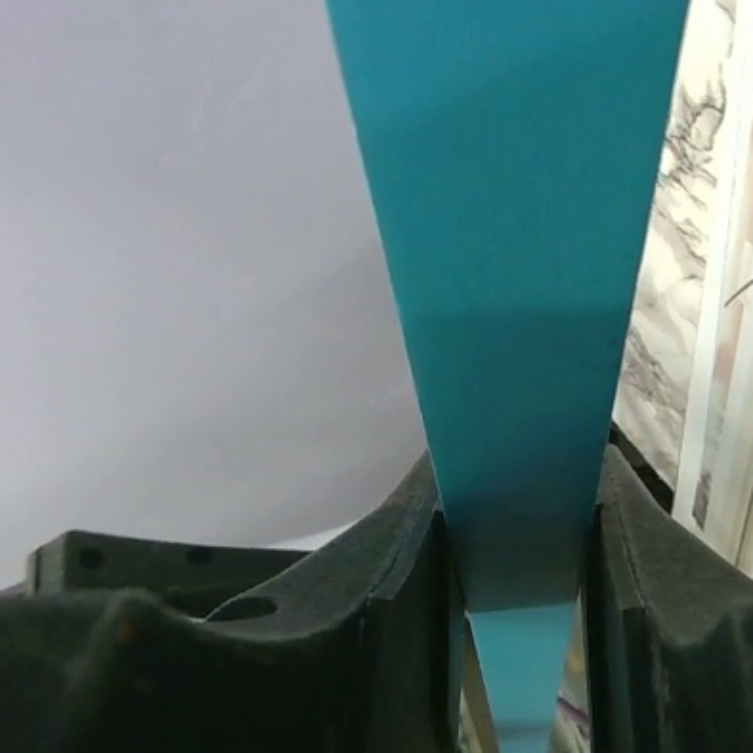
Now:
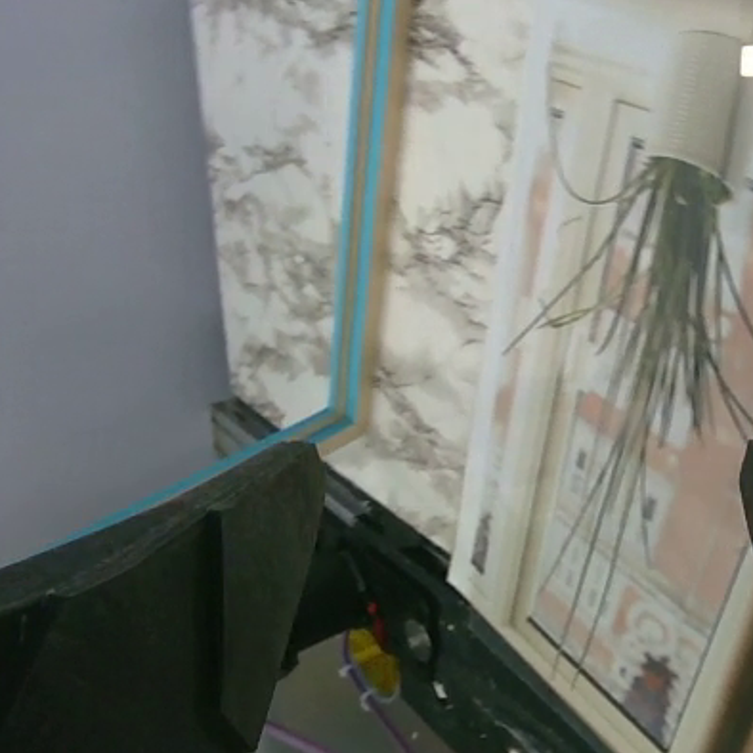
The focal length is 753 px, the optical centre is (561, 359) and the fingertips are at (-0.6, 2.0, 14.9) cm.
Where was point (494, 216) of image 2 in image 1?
[715, 129]
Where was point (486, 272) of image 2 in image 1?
[707, 197]
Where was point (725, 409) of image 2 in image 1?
out of view
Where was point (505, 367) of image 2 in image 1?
[726, 321]
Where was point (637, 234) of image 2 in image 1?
out of view
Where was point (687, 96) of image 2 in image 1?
out of view
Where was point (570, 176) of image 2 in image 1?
out of view
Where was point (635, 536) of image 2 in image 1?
out of view
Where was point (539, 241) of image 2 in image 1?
out of view
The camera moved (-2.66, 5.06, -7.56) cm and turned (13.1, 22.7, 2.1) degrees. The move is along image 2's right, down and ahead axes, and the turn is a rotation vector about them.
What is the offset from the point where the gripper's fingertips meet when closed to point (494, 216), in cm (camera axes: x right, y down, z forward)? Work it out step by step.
In image 1: (715, 129)
Lens distortion: small
Corrected for the turn = (715, 129) rotated by (-13.1, -22.7, -2.1) degrees = (406, 310)
Parallax in y = 310 - 216 = 94 px
Pixels from centre = 310 - 359 = -49 px
Depth = (focal length * move down - pixels from centre * move ahead) / parallax = (753 * 5.06 - (-49) * (-7.56)) / 94 = (3810.18 - 370.44) / 94 = 3439.74 / 94 = 36.6 cm
Right of the camera = (x - centre x) * depth / focal length = (494 - 561) * 36.6 / 753 = -3.3 cm
Down from the camera = (y - centre y) * depth / focal length = (216 - 359) * 36.6 / 753 = -7.0 cm
Offset = (right, down, depth) - fingertips = (-3.3, -7.0, 36.6) - (-0.6, 2.0, 14.9) = (-2.7, -9.0, 21.7) cm
Between the fingers? no
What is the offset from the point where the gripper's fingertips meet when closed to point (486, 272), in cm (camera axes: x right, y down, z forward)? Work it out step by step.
In image 1: (707, 197)
Lens distortion: small
Corrected for the turn = (707, 197) rotated by (-13.1, -22.7, -2.1) degrees = (401, 374)
Parallax in y = 374 - 272 = 102 px
Pixels from centre = 374 - 359 = 15 px
Depth = (focal length * move down - pixels from centre * move ahead) / parallax = (753 * 5.06 - 15 * (-7.56)) / 102 = (3810.18 - (-113.4)) / 102 = 3923.58 / 102 = 38.5 cm
Right of the camera = (x - centre x) * depth / focal length = (486 - 561) * 38.5 / 753 = -3.8 cm
Down from the camera = (y - centre y) * depth / focal length = (272 - 359) * 38.5 / 753 = -4.4 cm
Offset = (right, down, depth) - fingertips = (-3.8, -4.4, 38.5) - (-0.6, 2.0, 14.9) = (-3.2, -6.4, 23.6) cm
Between the fingers? no
